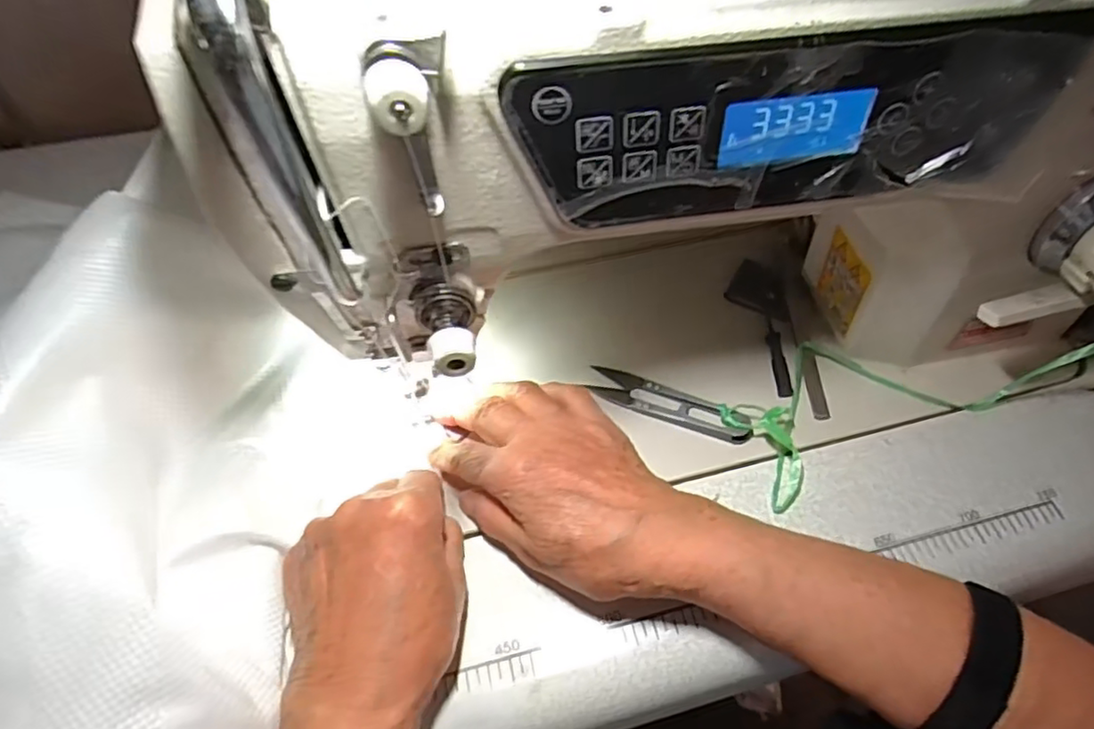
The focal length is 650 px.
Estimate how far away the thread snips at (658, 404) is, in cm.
37.6
